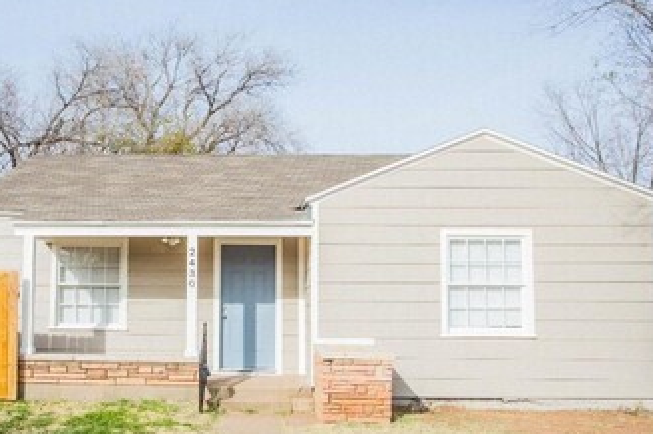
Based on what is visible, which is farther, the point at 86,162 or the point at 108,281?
the point at 86,162

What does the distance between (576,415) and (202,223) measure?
607 cm

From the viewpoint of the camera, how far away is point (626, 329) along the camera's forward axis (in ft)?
38.4

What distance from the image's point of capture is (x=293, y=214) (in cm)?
1230

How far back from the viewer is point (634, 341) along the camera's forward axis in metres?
11.7

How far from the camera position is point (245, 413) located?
1039cm

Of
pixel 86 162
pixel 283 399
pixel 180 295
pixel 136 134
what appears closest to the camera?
pixel 283 399

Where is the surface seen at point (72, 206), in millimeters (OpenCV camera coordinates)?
(-4298, -194, 12609)

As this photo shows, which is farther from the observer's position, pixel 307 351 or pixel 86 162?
pixel 86 162

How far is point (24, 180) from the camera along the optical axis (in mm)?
14422

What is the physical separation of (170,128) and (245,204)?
22525mm

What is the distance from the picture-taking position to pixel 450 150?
1169cm

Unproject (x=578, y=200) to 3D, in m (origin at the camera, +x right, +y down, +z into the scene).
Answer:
(3.61, -0.23, 11.82)

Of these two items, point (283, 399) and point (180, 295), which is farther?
point (180, 295)

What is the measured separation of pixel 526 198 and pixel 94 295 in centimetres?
716

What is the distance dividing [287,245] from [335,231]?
5.98 feet

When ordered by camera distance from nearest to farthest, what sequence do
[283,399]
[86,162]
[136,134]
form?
[283,399], [86,162], [136,134]

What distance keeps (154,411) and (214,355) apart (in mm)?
2705

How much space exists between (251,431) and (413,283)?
3.53 meters

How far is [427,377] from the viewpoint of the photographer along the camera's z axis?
1132cm

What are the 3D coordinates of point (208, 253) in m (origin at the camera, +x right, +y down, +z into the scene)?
(-2.03, 0.63, 12.98)

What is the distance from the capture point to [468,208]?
11647 mm

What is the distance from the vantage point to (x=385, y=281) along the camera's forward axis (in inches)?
449
